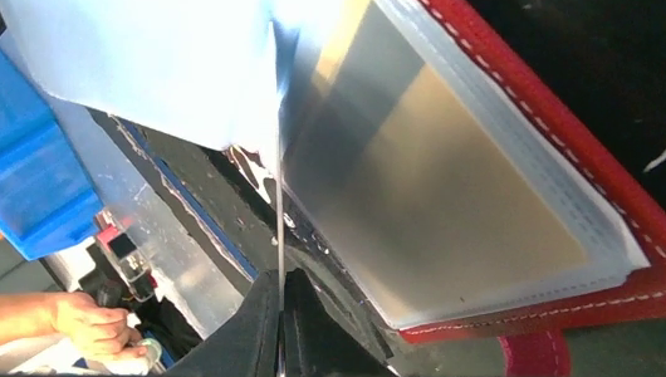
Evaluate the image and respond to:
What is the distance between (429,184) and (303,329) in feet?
0.125

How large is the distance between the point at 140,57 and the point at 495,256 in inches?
3.85

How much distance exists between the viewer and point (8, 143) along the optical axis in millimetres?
505

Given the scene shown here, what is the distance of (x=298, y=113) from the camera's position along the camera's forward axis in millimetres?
135

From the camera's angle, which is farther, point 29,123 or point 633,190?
point 29,123

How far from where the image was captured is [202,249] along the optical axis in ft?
1.133

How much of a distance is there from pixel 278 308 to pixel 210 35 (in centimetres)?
6.4

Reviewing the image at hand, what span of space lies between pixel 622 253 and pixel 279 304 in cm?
6.2

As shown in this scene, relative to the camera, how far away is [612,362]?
10.8 centimetres

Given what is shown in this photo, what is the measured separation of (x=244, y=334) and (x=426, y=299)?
64 mm

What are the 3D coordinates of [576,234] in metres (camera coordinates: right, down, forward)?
(0.038, 0.007, 0.087)

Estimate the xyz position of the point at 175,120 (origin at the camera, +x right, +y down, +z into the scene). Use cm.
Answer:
(-4.7, -2.0, 16.0)

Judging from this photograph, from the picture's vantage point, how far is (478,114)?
0.290 ft

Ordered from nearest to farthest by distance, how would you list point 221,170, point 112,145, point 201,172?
1. point 221,170
2. point 201,172
3. point 112,145

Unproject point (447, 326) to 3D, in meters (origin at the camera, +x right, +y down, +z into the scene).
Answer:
(0.029, 0.035, 0.141)

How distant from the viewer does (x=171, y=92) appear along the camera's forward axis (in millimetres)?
148

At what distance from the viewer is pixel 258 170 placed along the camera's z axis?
18.9cm

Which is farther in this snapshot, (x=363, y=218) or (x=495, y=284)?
(x=363, y=218)

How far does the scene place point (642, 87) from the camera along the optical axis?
0.234 ft

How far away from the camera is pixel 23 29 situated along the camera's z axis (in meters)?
0.135

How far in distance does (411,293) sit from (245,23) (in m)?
0.080

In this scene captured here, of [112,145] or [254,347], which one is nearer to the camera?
[254,347]

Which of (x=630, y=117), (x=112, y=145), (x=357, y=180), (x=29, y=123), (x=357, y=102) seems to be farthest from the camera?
(x=29, y=123)
